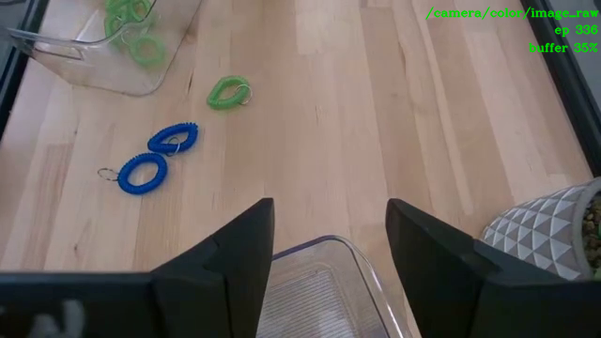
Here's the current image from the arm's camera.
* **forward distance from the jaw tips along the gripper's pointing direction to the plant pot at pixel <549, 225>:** 0.106 m
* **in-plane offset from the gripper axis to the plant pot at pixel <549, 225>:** 0.180 m right, 0.066 m down
